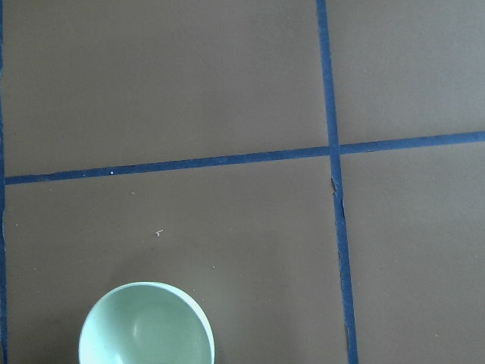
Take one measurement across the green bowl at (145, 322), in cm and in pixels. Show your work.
Physical size ≈ 12.2 cm
Edge pixels: (84, 323), (208, 323)
Size in pixels = 208 - 84 = 124 px
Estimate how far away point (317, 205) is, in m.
0.369
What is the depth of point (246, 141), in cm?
38.5
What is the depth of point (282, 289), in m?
0.371
